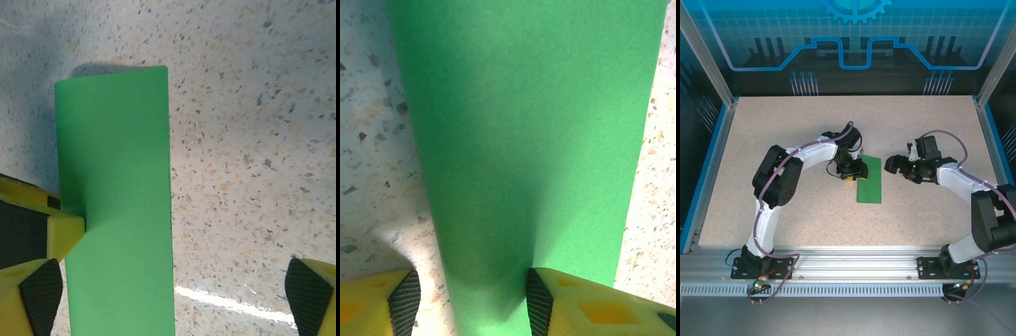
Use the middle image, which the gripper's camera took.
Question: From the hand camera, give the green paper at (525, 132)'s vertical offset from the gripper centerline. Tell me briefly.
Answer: 47 mm up in the tool frame.

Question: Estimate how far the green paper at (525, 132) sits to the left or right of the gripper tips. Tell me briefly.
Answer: Should be 15 mm right.

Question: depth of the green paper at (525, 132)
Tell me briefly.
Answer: Approximately 82 mm.

